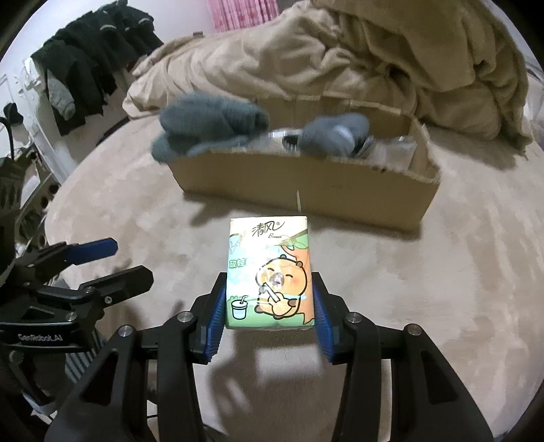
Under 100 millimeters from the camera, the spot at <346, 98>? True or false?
false
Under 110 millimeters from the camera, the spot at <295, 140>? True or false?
false
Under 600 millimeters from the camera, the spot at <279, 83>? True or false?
true
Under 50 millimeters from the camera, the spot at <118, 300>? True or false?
false
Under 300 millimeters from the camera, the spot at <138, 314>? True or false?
true
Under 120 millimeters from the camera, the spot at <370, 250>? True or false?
false
